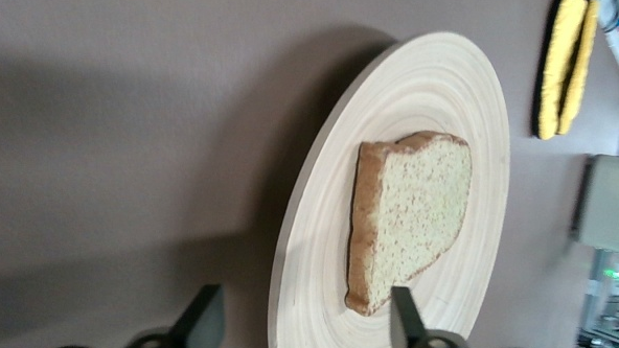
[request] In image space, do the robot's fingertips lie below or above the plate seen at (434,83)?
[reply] below
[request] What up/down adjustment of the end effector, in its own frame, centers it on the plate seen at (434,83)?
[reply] up 11.1 cm
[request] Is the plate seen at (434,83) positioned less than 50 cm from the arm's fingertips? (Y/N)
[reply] Y
